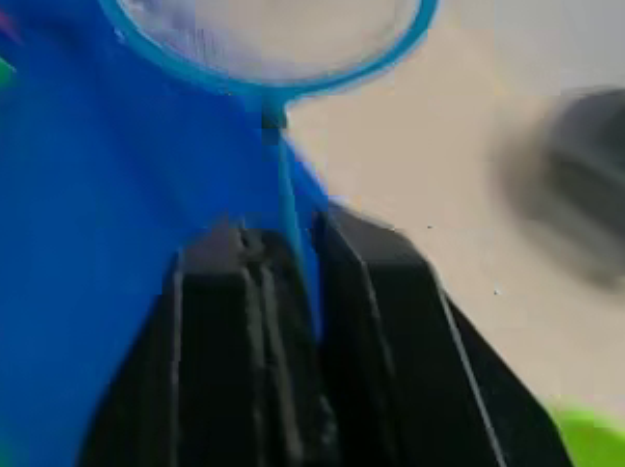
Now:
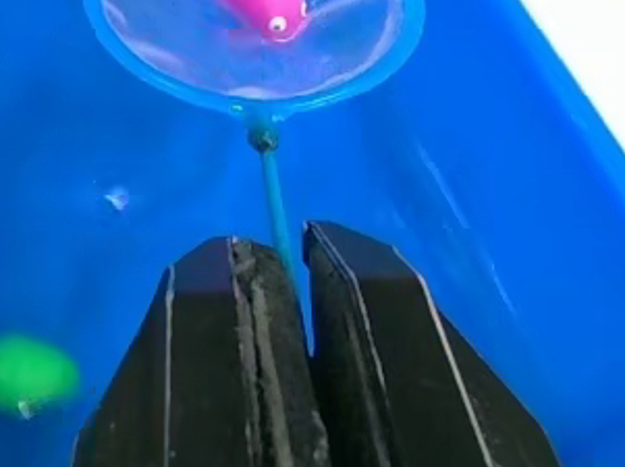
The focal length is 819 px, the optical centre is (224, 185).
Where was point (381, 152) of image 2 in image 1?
[146, 206]
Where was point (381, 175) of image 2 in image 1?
[148, 222]
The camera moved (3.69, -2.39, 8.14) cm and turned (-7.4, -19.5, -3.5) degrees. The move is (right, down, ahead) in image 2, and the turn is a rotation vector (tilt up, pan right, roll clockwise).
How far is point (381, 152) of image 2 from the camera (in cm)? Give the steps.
In image 1: (146, 206)
Lens distortion: small
Without the rotation = (146, 206) rotated by (7.4, 19.5, 3.5) degrees = (432, 102)
Parallax in x = 432 - 381 = 51 px
Pixels from centre = 432 - 224 = 208 px
Depth = (focal length * move right - pixels from centre * move ahead) / parallax = (819 * 3.69 - 208 * 8.14) / 51 = (3022.11 - 1693.12) / 51 = 1328.99 / 51 = 26.1 cm
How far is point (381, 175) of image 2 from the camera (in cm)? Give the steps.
In image 1: (148, 222)
Lens distortion: small
Without the rotation = (148, 222) rotated by (7.4, 19.5, 3.5) degrees = (433, 119)
Parallax in y = 119 - 175 = -56 px
Pixels from centre = 119 - 185 = -66 px
Depth = (focal length * move down - pixels from centre * move ahead) / parallax = (819 * (-2.39) - (-66) * 8.14) / (-56) = (-1957.41 - (-537.24)) / (-56) = -1420.17 / (-56) = 25.4 cm
